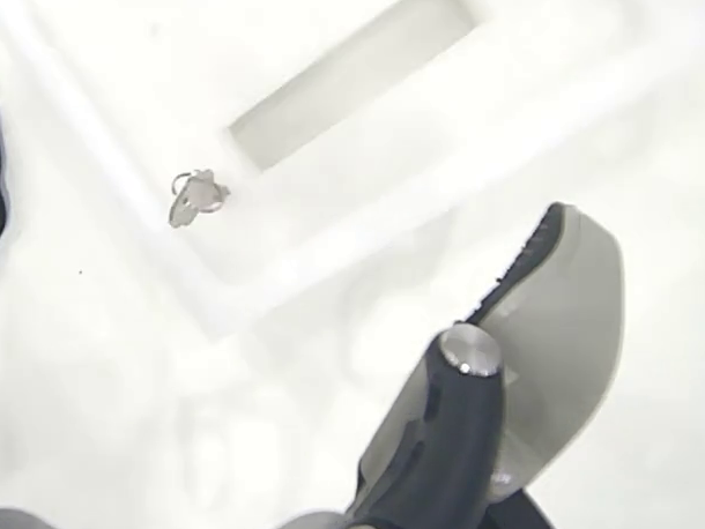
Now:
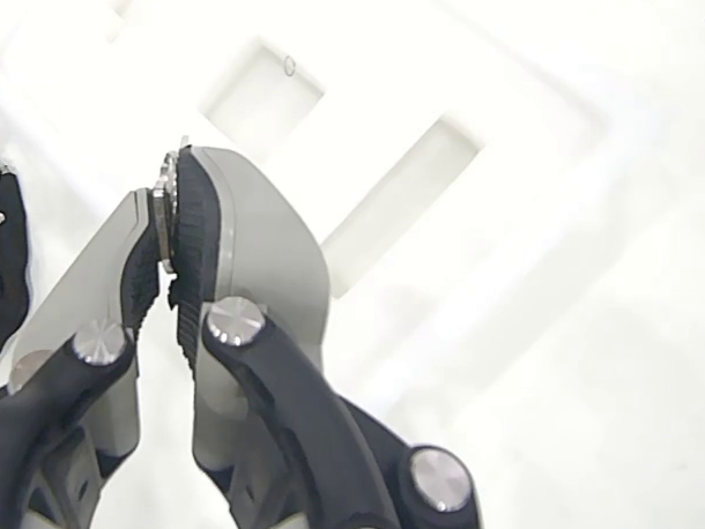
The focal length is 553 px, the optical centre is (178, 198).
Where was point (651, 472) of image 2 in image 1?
[696, 448]
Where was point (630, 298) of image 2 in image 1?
out of view
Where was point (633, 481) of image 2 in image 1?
[675, 454]
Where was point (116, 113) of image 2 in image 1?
out of view
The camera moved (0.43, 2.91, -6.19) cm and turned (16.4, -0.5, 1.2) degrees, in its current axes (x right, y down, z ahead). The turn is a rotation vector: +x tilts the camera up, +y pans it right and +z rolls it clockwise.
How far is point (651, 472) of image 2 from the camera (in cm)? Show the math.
In image 1: (696, 448)
Lens distortion: too large to triangulate
Depth ≈ 23.2 cm
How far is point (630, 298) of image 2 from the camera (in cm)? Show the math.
In image 1: out of view, so can't triangulate
Depth ≈ 24.0 cm
